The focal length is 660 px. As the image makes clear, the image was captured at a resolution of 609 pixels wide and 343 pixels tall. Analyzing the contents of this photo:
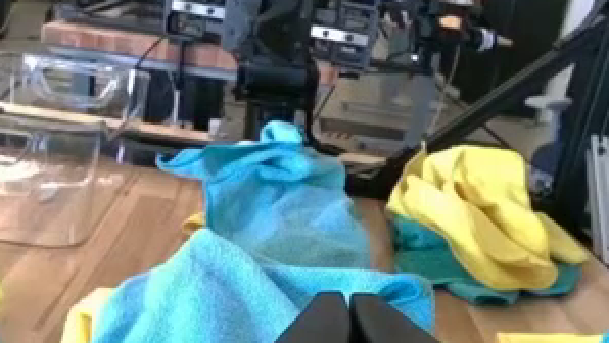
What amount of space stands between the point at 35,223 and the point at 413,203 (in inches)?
12.80

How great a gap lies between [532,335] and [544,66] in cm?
40.9

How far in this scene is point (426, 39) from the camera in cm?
199.0

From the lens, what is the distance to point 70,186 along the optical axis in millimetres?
594

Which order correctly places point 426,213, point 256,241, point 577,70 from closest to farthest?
point 256,241 < point 426,213 < point 577,70

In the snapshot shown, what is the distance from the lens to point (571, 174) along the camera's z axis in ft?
2.540

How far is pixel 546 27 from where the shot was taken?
3.745 meters

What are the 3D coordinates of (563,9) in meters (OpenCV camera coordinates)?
(1.436, -0.898, 3.755)

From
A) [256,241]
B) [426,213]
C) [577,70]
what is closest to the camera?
[256,241]

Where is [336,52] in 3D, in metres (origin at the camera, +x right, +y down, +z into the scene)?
(0.028, -0.106, 0.603)

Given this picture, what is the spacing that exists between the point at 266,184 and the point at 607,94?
1.343 feet

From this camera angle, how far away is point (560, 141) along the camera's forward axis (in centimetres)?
77.9

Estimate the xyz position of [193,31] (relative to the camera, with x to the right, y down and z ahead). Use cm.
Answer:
(-10.3, -12.8, 61.8)

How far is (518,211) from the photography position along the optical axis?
603 millimetres

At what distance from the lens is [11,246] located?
519mm

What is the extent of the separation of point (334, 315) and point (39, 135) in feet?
2.003

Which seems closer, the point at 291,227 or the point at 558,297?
the point at 291,227

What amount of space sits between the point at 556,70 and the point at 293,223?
38.6 cm

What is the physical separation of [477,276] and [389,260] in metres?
0.085

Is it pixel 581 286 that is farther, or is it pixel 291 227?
pixel 581 286

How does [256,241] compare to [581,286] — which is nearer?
[256,241]

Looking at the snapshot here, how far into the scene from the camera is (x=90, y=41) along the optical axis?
173.4 cm

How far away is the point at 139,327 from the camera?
1.084 ft
